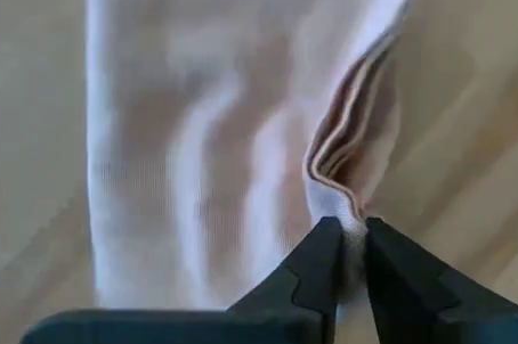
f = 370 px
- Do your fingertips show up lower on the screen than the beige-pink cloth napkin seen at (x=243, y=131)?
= yes
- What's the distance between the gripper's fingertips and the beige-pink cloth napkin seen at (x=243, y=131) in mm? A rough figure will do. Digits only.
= 60
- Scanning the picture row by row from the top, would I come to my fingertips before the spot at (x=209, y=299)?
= yes
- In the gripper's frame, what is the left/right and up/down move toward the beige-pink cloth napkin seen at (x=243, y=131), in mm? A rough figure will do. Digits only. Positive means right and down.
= (-37, -20)
